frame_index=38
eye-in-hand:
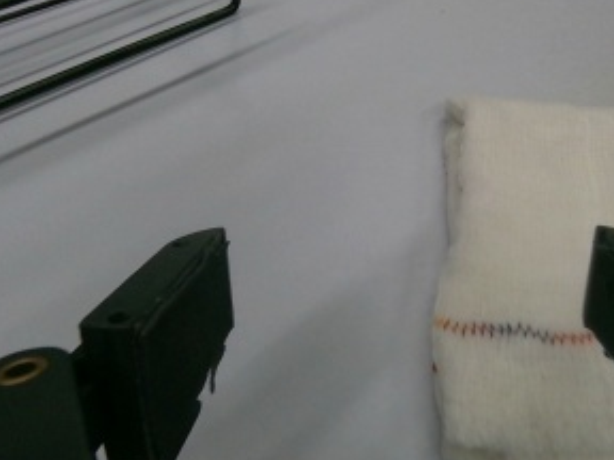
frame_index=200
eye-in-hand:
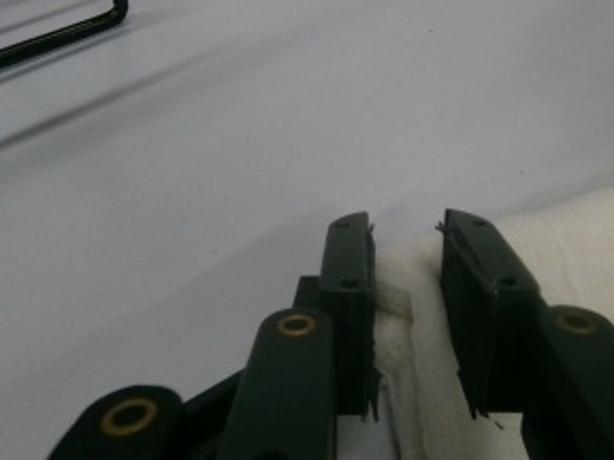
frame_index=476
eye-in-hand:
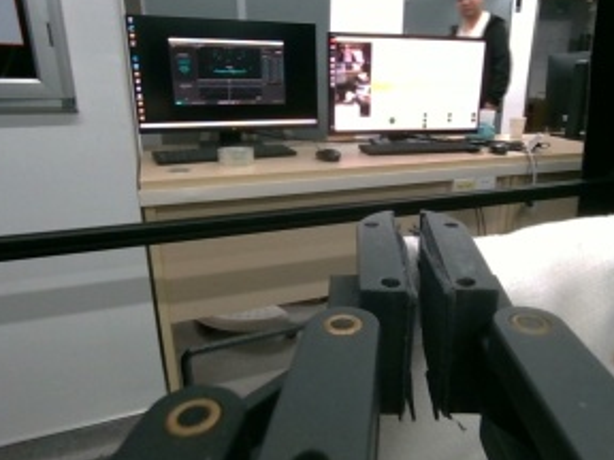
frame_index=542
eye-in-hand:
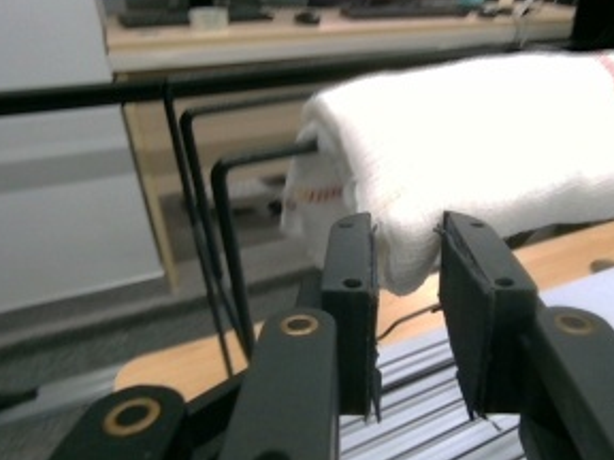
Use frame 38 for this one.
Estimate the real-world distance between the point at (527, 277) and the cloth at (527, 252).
around 0.4 inches
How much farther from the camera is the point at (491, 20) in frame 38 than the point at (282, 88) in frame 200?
3.1 inches
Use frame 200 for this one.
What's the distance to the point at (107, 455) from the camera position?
around 2.1 inches
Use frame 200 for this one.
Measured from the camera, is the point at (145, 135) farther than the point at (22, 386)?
yes
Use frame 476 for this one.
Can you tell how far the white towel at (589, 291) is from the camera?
around 5.7 inches
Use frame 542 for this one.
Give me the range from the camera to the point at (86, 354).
around 51.1 inches
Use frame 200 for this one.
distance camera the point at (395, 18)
around 6.4 inches
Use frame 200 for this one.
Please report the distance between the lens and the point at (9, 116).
around 5.2 inches
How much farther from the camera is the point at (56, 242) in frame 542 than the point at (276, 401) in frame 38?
46.3 inches
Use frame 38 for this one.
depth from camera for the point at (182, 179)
around 6.9 inches
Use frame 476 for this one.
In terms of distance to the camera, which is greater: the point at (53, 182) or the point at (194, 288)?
the point at (194, 288)
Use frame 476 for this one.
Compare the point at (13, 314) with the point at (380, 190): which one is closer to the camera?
the point at (13, 314)
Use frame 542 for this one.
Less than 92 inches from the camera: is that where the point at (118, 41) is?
yes
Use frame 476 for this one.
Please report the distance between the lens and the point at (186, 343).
around 71.7 inches
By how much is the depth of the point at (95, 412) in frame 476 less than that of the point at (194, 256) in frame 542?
13.1 inches
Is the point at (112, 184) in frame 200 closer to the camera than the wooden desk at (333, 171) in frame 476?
yes
